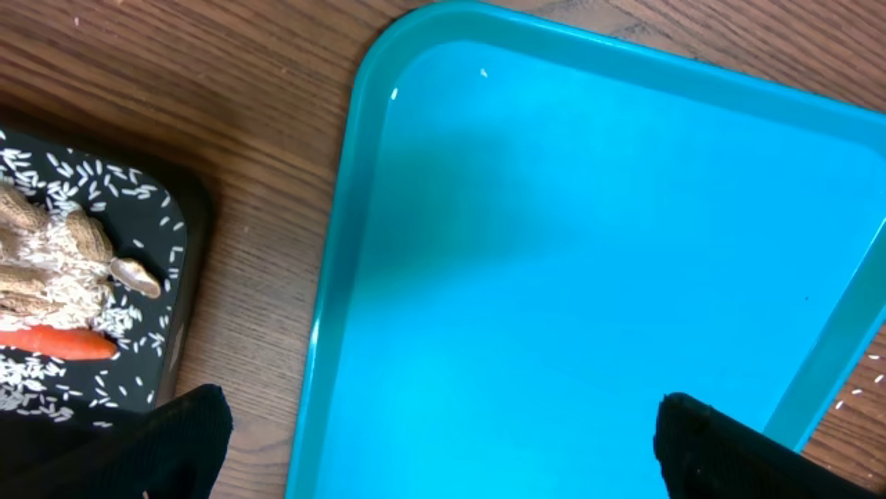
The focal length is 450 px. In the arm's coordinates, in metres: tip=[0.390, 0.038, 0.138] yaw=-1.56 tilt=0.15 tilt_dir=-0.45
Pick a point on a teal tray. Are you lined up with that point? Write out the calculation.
Teal tray: at (607, 244)
Going straight down, the gripper lands at: (424, 228)
Error right in the picture ≈ 0.097 m
Error up in the picture ≈ -0.009 m
Picture right, in the arm's axes = (cos(yaw), sin(yaw)) = (cos(-1.56), sin(-1.56)) = (0.011, -1.000)
Picture up, in the arm's axes = (-sin(yaw), cos(yaw)) = (1.000, 0.011)
Move = error right × picture right + error up × picture up = 0.097 × (0.011, -1.000) + (-0.009) × (1.000, 0.011) = (-0.008, -0.097) m
New position = tip + move = (0.390, 0.038) + (-0.008, -0.097) = (0.382, -0.059) m
Length of the move = √((-0.008)² + (-0.097)²) = 0.097 m
Lined up (within 0.02 m)? 0.097 ≥ 0.02, so no
